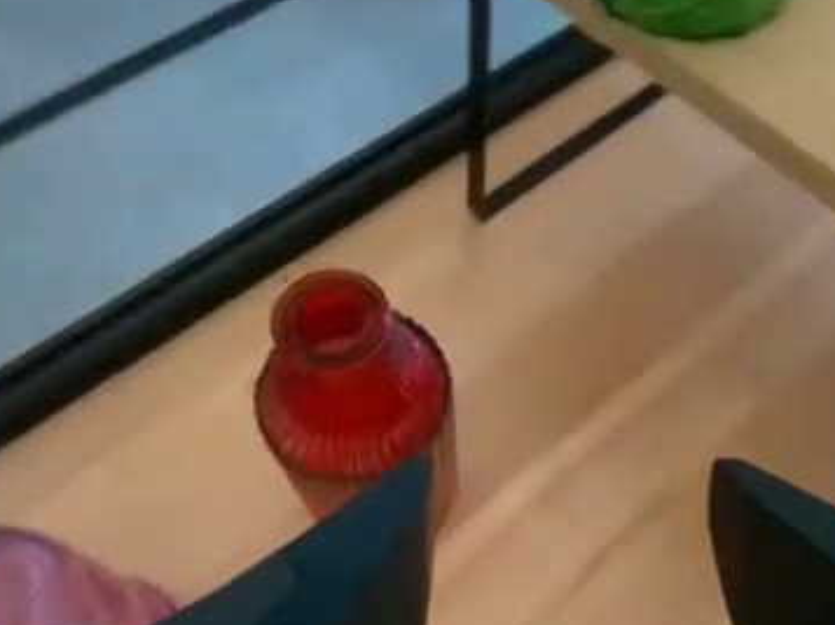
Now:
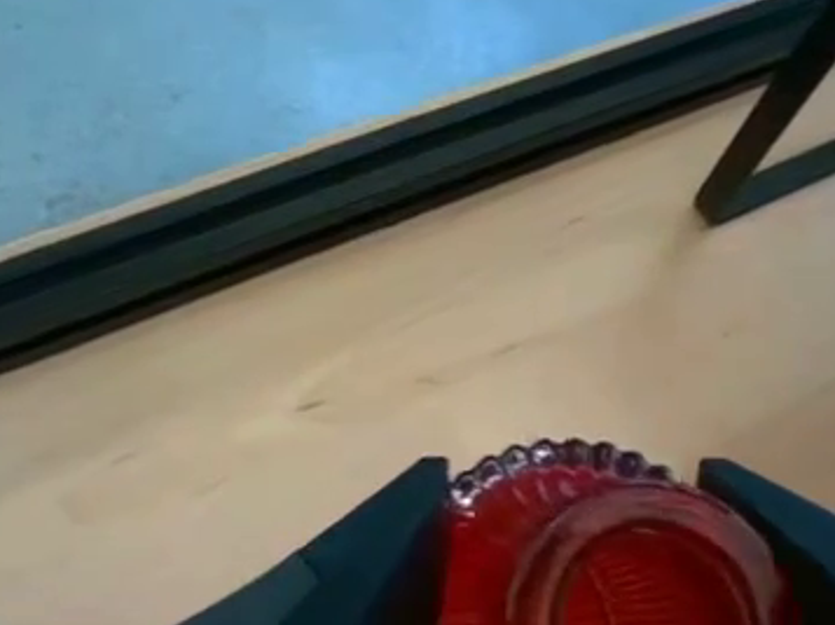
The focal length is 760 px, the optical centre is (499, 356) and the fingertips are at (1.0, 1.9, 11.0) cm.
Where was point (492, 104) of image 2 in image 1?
[335, 172]
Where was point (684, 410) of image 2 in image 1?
[495, 321]
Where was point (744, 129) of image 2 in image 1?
[470, 171]
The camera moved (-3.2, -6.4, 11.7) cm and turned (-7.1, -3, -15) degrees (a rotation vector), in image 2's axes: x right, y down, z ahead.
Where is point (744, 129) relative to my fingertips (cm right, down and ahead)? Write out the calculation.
Match in image 1: (470, 171)
Lens distortion: small
Corrected for the turn = (470, 171) rotated by (7.1, 3, 15) degrees = (572, 72)
Shift in x = 572 - 744 = -172 px
Pixels from centre = 572 - 499 = 73 px
Depth = (focal length * move right - pixels from centre * move ahead) / shift = (760 * (-3.2) - 73 * 11.7) / (-172) = (-2432 - 854.1) / (-172) = -3286.1 / (-172) = 19.1 cm
Right of the camera = (x - centre x) * depth / focal length = (744 - 499) * 19.1 / 760 = 6.2 cm
Down from the camera = (y - centre y) * depth / focal length = (129 - 356) * 19.1 / 760 = -5.7 cm
Offset = (right, down, depth) - fingertips = (6.2, -5.7, 19.1) - (1.0, 1.9, 11.0) = (5.2, -7.6, 8.1) cm
Between the fingers? no
